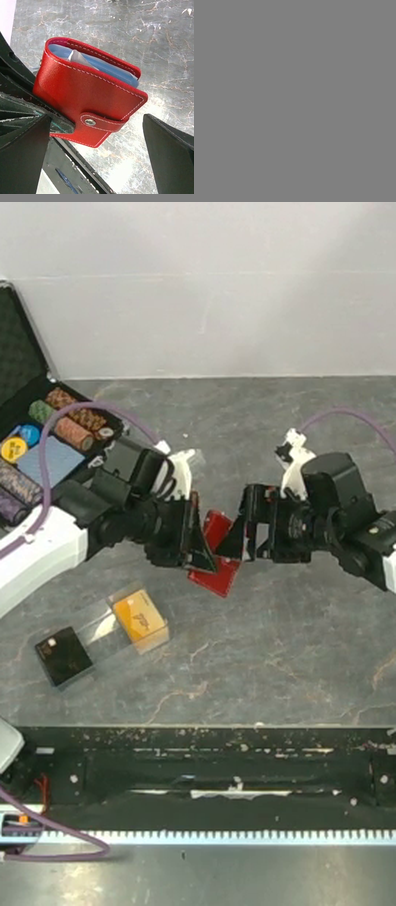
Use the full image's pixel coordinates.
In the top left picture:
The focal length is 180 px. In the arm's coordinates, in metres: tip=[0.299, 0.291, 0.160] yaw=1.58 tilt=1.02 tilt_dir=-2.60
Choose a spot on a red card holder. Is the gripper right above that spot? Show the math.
Red card holder: pixel (89, 95)
Where the gripper would land: (96, 117)
Gap right in the picture: about 0.009 m, after correcting for the viewing angle (in raw pixels, the point is left of the landing spot)
Gap up in the picture: about 0.020 m
Picture right, in the arm's axes = (cos(yaw), sin(yaw)) = (cos(1.58), sin(1.58)) = (-0.009, 1.000)
Picture up, in the arm's axes = (-sin(yaw), cos(yaw)) = (-1.000, -0.009)
Move = gap right * picture right + gap up * picture up = 0.009 * (-0.009, 1.000) + 0.020 * (-1.000, -0.009) = (-0.020, 0.009) m
Goal = tip + move = (0.299, 0.291) + (-0.020, 0.009) = (0.279, 0.300) m
Distance to move = sqrt((-0.020)^2 + 0.009^2) = 0.022 m
Lined up (within 0.02 m)? 0.022 >= 0.02, so no
